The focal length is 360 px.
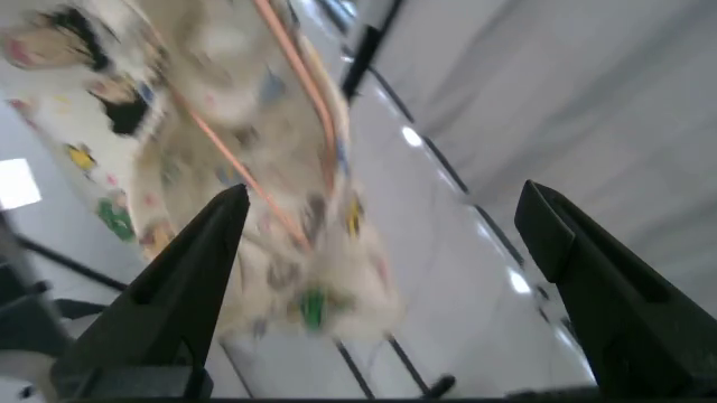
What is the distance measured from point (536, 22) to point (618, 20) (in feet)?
0.787

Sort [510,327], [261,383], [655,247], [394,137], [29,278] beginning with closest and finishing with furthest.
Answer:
[29,278], [261,383], [655,247], [510,327], [394,137]

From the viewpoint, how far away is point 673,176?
107.5 centimetres

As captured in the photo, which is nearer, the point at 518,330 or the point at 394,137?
the point at 518,330

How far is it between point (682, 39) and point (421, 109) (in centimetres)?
88.4

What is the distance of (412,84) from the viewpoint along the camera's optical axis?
5.406 ft

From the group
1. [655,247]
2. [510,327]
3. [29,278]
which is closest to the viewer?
[29,278]

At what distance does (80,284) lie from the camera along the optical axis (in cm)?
91.3

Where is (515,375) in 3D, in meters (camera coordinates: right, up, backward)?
(0.568, -0.617, -1.278)

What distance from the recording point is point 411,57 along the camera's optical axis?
5.298 feet

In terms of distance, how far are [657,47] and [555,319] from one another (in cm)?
98.2

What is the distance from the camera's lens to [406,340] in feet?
3.909

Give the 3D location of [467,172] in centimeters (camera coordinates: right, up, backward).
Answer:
(49.0, 12.7, -159.2)

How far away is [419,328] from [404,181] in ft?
1.956

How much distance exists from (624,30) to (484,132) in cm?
55.1

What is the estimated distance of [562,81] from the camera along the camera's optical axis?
3.965 feet

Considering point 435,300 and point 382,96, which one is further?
point 382,96

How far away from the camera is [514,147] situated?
139.8cm

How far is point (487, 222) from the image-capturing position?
157.4 centimetres

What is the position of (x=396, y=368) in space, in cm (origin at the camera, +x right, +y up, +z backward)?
(12.4, -51.9, -112.2)

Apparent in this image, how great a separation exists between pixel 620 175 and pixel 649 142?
129mm

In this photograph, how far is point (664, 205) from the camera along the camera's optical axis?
110.9cm

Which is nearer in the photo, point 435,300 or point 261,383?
point 261,383
